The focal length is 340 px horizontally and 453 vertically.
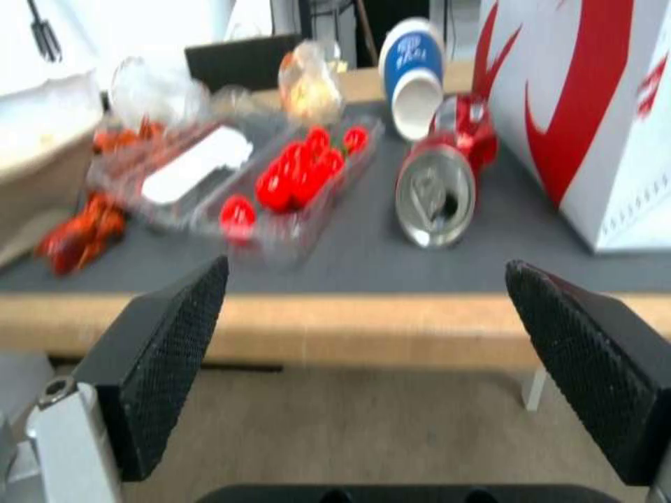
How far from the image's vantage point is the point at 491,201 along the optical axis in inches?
11.03

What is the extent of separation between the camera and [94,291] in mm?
257

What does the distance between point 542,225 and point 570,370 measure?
0.609 ft

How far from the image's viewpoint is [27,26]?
0.835 m

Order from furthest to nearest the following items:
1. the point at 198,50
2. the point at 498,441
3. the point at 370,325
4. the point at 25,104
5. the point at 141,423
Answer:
1. the point at 498,441
2. the point at 198,50
3. the point at 25,104
4. the point at 370,325
5. the point at 141,423

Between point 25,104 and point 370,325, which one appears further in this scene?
point 25,104

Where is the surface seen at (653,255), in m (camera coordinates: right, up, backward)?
(0.198, -0.002, -0.211)

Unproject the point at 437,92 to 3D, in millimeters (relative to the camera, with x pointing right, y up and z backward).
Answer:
(116, 137, -389)

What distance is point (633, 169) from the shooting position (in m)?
0.193

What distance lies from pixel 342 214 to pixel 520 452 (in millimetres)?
911

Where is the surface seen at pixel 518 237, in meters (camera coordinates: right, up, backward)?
(0.129, 0.008, -0.241)

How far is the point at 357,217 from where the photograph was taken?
288mm

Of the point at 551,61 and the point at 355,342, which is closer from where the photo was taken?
the point at 355,342

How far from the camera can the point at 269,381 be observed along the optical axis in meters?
1.167

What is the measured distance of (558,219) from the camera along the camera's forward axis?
251 millimetres

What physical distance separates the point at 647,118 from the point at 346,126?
33.0 centimetres

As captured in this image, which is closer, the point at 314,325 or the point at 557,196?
the point at 314,325

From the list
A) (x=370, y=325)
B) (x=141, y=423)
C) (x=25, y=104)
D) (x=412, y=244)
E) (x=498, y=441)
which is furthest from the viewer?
(x=498, y=441)

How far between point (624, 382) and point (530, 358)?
127 millimetres

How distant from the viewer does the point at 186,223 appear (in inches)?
11.10

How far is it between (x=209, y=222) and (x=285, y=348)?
0.393ft

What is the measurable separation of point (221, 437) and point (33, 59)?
36.27 inches

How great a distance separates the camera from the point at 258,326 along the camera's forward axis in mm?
216
